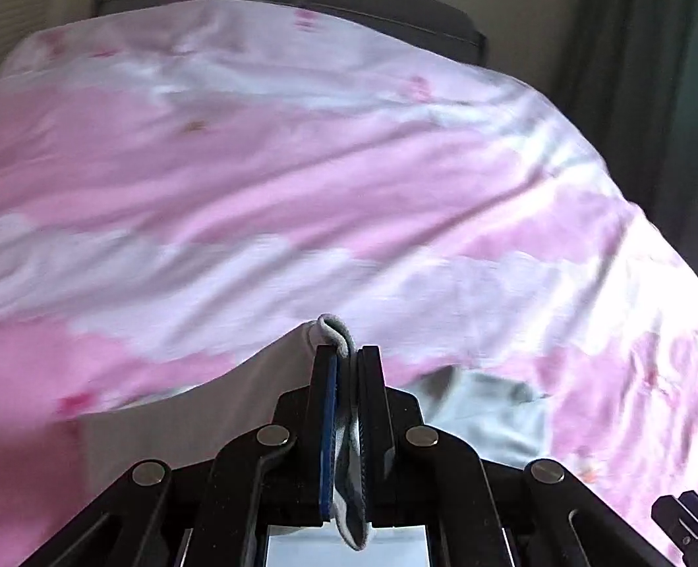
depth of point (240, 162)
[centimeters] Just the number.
47.7

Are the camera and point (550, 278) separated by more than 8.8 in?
yes

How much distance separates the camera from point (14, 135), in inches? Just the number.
15.9

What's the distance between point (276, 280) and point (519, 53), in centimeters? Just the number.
236.4

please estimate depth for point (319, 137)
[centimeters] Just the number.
51.8

